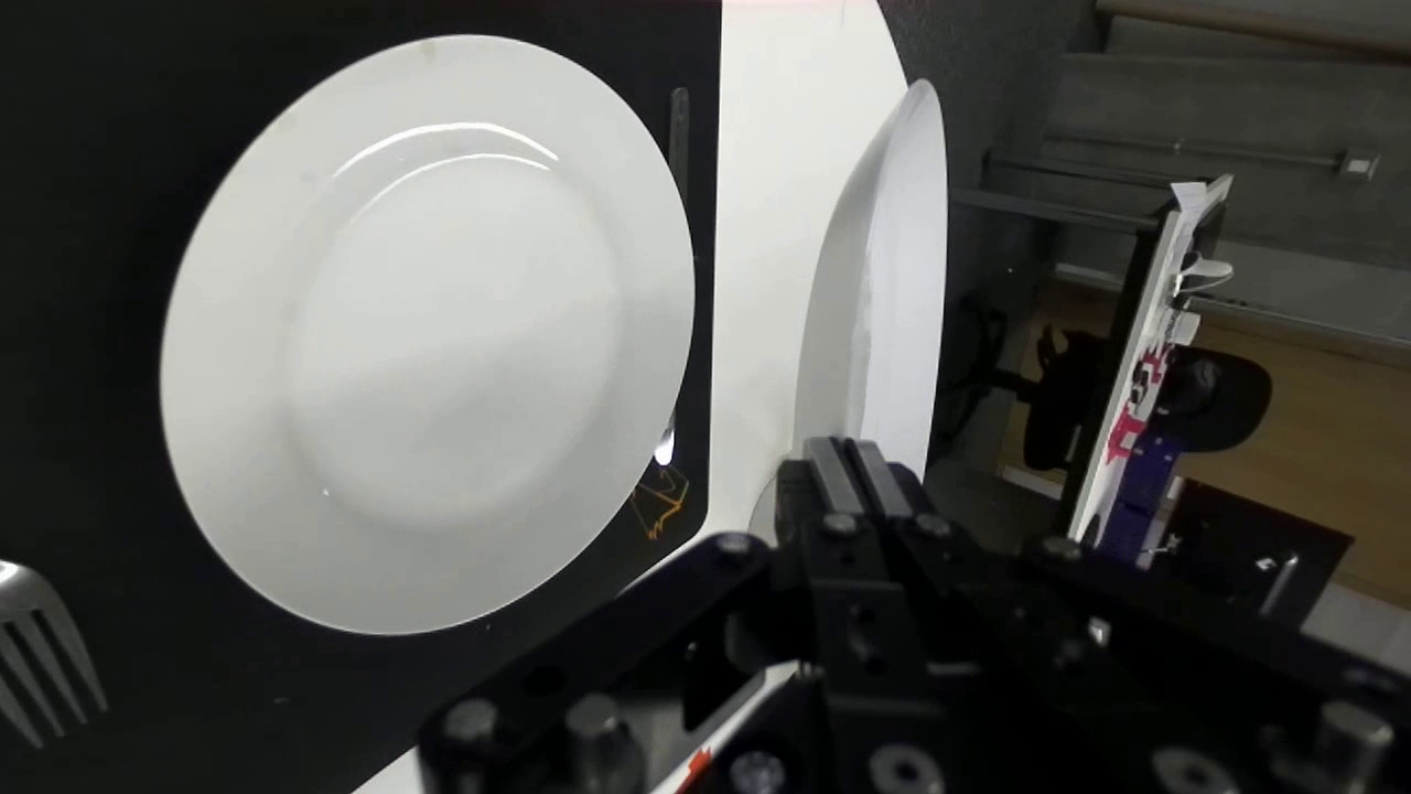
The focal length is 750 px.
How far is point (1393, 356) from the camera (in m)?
2.870
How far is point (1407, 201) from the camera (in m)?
2.433
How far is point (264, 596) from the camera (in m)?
0.288
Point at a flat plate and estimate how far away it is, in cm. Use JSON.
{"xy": [435, 335], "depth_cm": 30.5}
